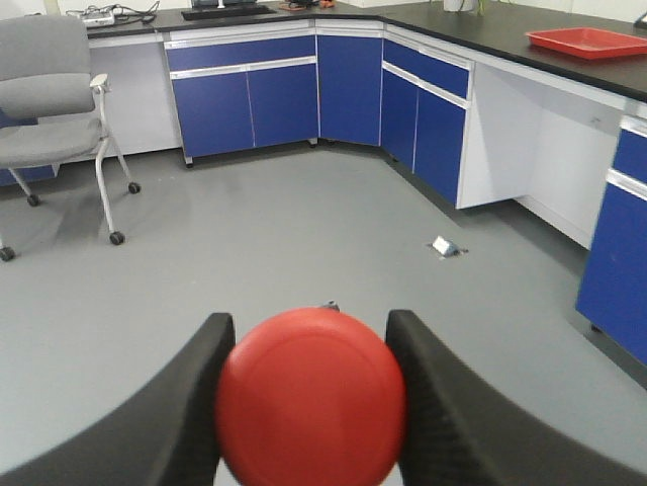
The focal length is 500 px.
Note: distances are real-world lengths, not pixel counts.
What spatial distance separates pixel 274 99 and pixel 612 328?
6.420 ft

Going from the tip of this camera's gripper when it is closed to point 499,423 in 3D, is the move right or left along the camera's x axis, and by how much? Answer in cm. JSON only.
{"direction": "right", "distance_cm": 2.7}

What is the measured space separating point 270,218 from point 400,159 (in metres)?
0.782

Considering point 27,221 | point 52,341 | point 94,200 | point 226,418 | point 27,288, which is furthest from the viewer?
point 94,200

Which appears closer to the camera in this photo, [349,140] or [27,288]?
[27,288]

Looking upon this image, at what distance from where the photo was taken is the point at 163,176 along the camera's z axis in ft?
8.962

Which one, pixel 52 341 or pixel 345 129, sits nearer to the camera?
pixel 52 341

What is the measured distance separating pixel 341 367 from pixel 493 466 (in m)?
0.039

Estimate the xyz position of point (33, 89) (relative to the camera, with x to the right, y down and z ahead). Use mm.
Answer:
(-1231, -580, 2222)

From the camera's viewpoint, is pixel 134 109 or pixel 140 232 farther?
pixel 134 109

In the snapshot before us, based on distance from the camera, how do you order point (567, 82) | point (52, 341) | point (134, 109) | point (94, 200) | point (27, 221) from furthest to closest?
point (134, 109)
point (94, 200)
point (27, 221)
point (52, 341)
point (567, 82)

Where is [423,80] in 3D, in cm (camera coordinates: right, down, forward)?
(48.0, -61.3, 218.9)

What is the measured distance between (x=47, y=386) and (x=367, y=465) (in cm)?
163.4

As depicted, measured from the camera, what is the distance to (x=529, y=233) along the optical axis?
207.0 cm

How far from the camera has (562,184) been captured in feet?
6.594

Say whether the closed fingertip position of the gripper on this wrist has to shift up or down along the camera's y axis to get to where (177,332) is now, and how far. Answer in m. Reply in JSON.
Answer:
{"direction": "down", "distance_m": 0.332}

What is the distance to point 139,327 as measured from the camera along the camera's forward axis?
165.8 cm

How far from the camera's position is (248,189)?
8.331ft

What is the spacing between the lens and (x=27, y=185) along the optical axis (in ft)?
8.149

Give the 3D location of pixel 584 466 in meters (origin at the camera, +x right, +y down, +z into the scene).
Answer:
(0.034, 0.030, 0.063)

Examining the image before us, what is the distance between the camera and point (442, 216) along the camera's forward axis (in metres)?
2.225

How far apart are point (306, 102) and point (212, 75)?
54.3 cm

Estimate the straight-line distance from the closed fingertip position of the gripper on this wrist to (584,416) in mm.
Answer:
1438

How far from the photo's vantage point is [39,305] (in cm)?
179.2

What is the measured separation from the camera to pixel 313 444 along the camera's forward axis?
0.307ft

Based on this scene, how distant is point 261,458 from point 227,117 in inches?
107.58

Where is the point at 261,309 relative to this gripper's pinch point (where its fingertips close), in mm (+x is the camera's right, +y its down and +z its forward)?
(-177, 272, 1589)
